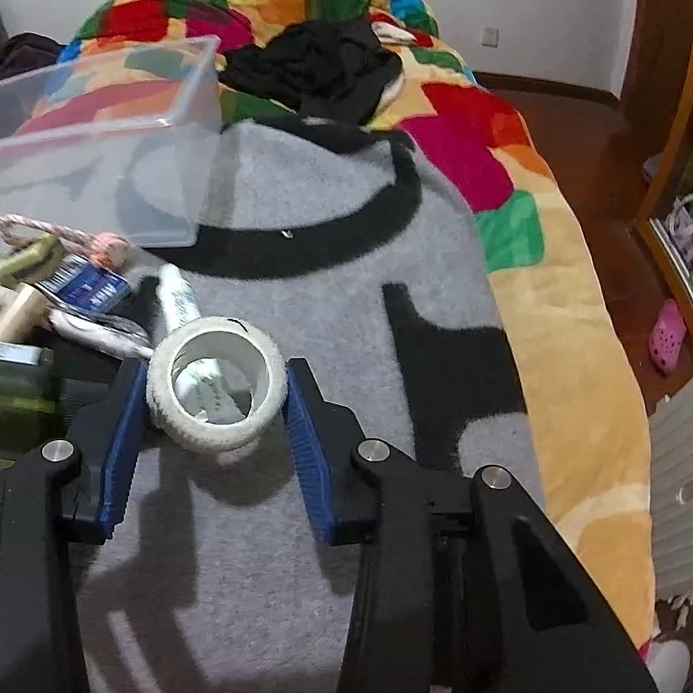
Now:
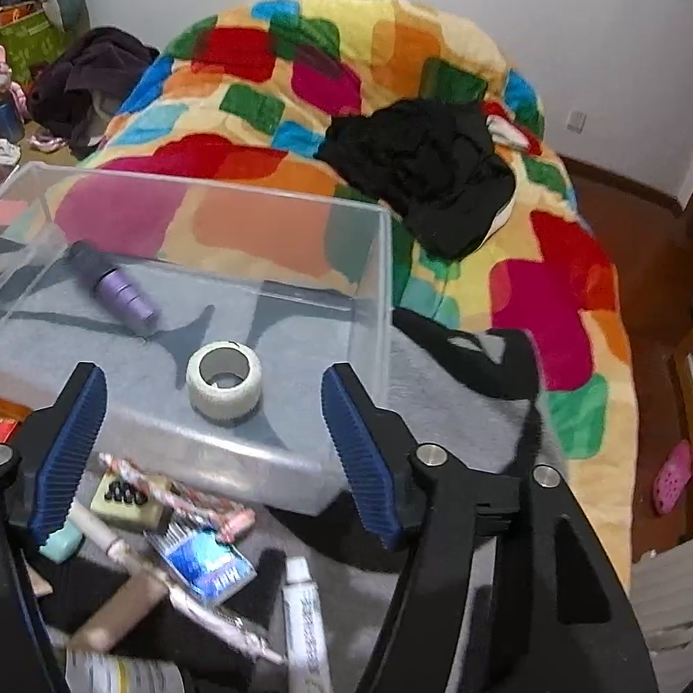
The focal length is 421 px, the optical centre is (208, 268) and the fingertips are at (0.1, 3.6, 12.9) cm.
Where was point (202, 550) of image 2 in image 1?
[83, 279]
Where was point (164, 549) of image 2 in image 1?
[50, 288]
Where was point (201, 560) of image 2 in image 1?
[81, 285]
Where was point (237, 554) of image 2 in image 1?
[114, 276]
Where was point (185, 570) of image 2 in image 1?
[67, 296]
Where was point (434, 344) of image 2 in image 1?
[287, 126]
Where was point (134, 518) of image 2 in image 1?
[22, 259]
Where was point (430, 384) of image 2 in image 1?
[286, 148]
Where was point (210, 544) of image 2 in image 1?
[90, 273]
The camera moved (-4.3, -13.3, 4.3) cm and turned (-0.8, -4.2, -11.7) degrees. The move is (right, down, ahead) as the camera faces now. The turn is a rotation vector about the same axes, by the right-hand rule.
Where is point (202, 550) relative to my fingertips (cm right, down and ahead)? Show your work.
Match in image 1: (83, 279)
Lens distortion: too large to triangulate
Depth by eye ≈ 15.6 cm
Right of the camera ≈ -0.3 cm
Down from the camera ≈ 12.5 cm
Offset = (right, down, depth) - fingertips = (-0.3, 12.5, 15.6) - (0.1, 3.6, 12.9) = (-0.4, 8.9, 2.7) cm
Would the fingertips close on that exact spot? no
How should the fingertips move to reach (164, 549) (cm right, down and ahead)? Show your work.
Match in image 1: (50, 288)
Lens distortion: too large to triangulate
Depth by eye ≈ 15.8 cm
Right of the camera ≈ -2.0 cm
Down from the camera ≈ 12.7 cm
Offset = (right, down, depth) - fingertips = (-2.0, 12.7, 15.8) - (0.1, 3.6, 12.9) = (-2.1, 9.1, 2.9) cm
Would the fingertips close on that exact spot? no
